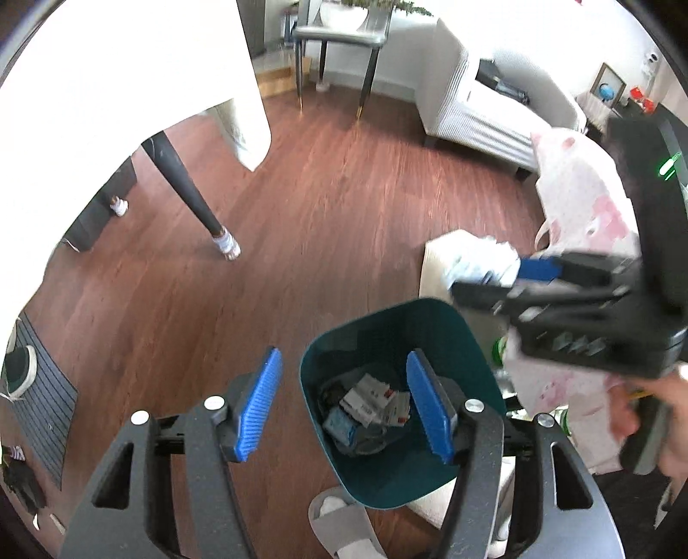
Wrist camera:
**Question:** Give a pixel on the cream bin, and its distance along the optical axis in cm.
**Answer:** not in this picture

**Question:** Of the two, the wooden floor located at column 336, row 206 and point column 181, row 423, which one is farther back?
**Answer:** the wooden floor located at column 336, row 206

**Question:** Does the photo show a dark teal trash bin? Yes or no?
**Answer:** yes

